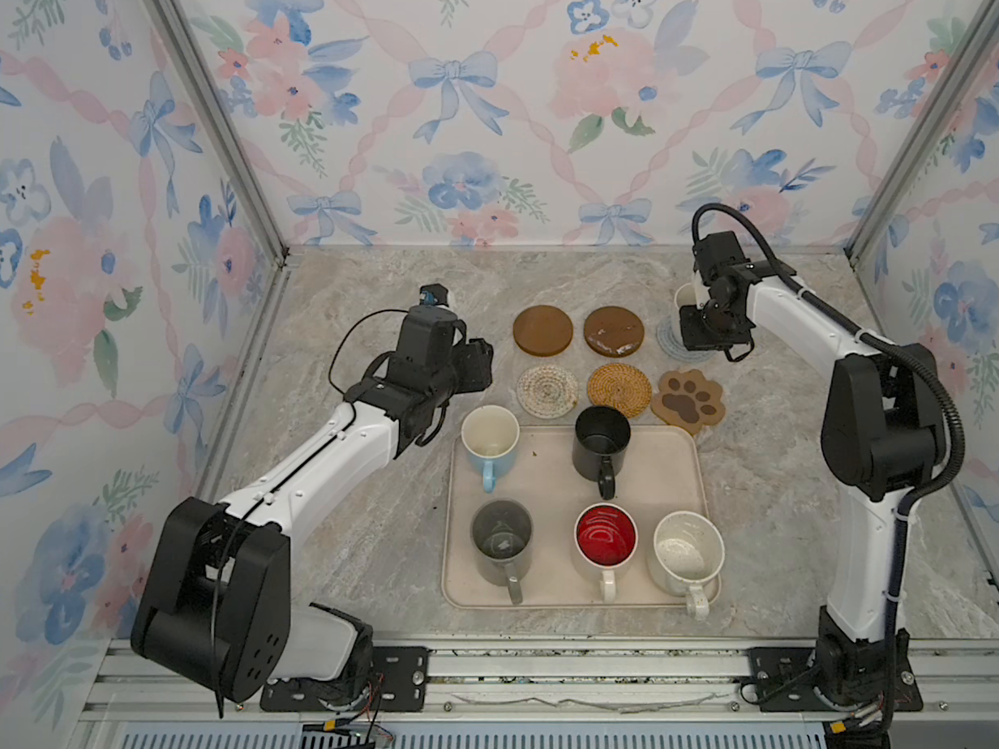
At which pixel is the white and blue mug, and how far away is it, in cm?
(490, 434), 87.9 cm
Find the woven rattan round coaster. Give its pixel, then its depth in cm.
(624, 387), 102.7 cm
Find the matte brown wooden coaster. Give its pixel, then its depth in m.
(542, 329), 1.103 m
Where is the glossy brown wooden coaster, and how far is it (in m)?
(612, 331), 1.096 m
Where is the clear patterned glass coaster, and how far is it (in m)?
(547, 391), 1.014 m
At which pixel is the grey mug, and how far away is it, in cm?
(501, 533), 85.3 cm
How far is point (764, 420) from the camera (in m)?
0.991
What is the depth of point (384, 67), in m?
0.972
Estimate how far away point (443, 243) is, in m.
1.257
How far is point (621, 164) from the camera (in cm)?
111.9
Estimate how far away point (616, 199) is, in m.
1.184
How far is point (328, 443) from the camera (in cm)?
54.3
